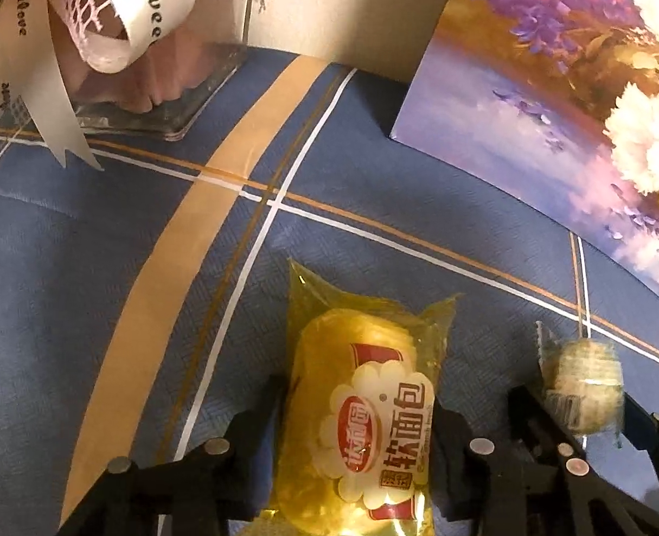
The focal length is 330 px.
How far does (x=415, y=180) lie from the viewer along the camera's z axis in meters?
0.181

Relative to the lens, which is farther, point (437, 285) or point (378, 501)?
point (437, 285)

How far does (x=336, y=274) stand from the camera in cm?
14.6

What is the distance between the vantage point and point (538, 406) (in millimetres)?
106

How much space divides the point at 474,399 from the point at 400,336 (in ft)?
0.211

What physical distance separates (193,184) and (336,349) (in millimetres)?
114

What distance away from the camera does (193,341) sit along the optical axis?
0.122m

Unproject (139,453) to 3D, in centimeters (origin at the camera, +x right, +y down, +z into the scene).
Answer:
(-7.4, 6.8, 9.8)

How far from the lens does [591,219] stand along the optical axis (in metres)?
0.181

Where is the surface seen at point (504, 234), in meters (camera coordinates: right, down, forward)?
(0.102, -0.022, 0.177)

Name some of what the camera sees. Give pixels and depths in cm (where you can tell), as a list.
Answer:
- blue checked tablecloth (48,306)
- yellow bread pack (346,338): 9.5 cm
- cookie pack (586,376): 11.9 cm

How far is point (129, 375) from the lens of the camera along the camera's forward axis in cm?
11.0

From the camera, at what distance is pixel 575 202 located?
17.7 cm

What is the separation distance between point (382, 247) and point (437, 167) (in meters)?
0.074

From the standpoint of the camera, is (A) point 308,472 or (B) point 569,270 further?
(B) point 569,270

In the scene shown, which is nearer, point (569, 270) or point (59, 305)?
point (59, 305)

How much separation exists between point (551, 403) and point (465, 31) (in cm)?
18.7

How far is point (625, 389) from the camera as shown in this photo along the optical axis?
14.6 centimetres
